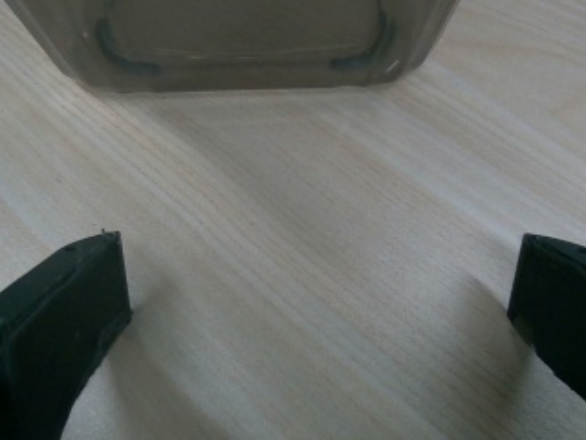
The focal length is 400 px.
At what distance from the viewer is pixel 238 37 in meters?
0.14

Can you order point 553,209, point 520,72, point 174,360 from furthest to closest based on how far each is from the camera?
point 520,72, point 553,209, point 174,360

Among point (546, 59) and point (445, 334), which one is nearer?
point (445, 334)

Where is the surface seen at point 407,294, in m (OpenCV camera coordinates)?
(0.029, 0.019, 0.102)

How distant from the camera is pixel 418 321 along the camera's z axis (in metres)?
0.10

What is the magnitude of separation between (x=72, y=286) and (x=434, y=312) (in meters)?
0.08

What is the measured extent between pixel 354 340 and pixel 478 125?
0.08 metres

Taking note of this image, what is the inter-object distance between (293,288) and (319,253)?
12 mm

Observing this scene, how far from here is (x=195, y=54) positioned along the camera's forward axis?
5.31 inches

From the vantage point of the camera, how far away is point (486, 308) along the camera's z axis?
100 millimetres

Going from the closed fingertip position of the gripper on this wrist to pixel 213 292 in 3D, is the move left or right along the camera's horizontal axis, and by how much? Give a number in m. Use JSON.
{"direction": "left", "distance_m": 0.026}

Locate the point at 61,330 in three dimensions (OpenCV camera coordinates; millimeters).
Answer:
(-36, 17, 61)

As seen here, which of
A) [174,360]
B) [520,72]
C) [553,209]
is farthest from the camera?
[520,72]

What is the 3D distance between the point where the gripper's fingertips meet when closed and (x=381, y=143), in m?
0.04

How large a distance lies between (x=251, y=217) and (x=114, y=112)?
5.9 centimetres

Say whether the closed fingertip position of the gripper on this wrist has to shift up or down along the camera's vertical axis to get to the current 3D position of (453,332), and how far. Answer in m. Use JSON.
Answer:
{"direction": "down", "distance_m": 0.021}

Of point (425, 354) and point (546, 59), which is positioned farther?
point (546, 59)

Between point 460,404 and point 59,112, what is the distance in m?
0.14

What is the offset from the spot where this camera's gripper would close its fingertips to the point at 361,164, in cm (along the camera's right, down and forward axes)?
(1.4, -2.3, 0.6)

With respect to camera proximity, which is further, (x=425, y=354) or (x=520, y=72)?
(x=520, y=72)

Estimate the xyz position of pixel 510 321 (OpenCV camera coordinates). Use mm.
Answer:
(54, 25, 99)

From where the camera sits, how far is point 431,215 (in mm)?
112

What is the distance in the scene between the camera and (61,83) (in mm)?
131

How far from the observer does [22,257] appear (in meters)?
0.10

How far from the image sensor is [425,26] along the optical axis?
0.454 ft

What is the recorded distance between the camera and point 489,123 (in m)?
0.13

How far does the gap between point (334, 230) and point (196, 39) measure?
0.277 feet
